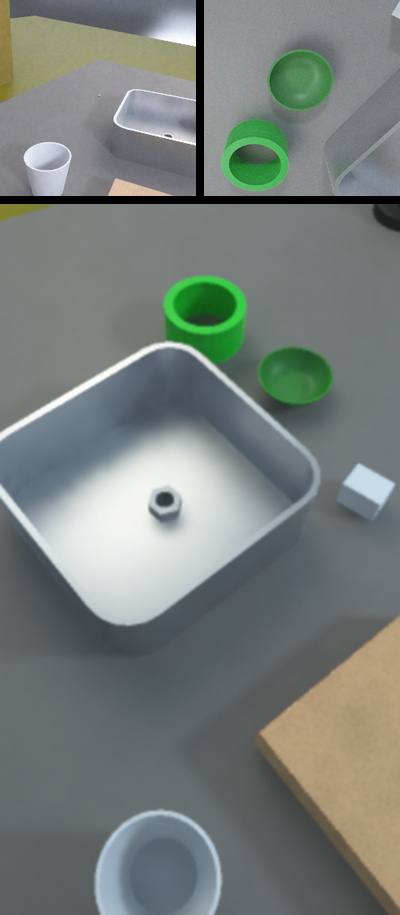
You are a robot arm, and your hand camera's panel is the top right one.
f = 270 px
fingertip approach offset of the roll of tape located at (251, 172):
272 mm.
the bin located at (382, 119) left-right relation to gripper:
Right.
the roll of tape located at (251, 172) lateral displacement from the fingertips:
45 mm left.
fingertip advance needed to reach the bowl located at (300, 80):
280 mm.
